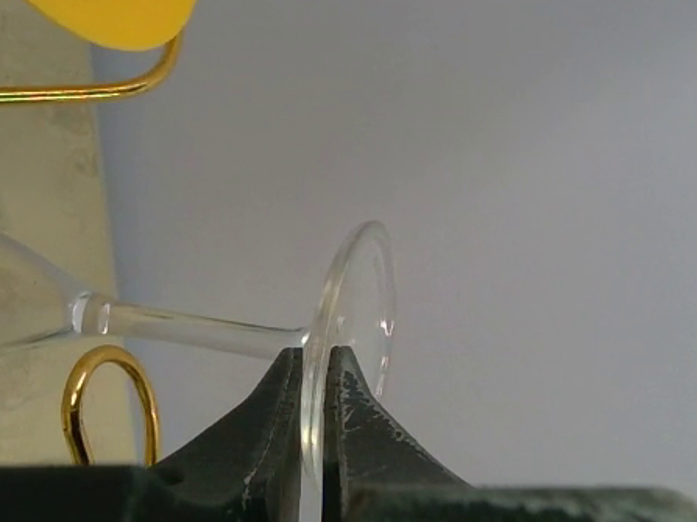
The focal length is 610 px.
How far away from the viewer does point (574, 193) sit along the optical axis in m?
0.512

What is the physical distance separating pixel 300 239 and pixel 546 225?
8.99 inches

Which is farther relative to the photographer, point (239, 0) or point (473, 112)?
point (239, 0)

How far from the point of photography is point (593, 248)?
511 mm

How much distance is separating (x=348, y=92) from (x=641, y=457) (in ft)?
1.365

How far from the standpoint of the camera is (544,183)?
518 millimetres

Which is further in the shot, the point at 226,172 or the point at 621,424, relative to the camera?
the point at 226,172

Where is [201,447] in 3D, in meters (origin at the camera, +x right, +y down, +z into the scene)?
(-0.020, 0.026, 0.084)

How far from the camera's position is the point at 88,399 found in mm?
554

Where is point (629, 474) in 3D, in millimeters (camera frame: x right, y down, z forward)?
(243, 185, 520)

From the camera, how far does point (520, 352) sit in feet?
1.758

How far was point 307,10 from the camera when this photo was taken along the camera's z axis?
1.904 feet

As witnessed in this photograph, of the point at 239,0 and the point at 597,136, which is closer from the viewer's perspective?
the point at 597,136

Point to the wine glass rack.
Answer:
[3,94]

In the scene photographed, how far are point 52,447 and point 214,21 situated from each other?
0.430 meters

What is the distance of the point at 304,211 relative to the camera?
1.924 feet

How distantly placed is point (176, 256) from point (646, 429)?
473 millimetres

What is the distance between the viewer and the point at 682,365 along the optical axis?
19.66 inches
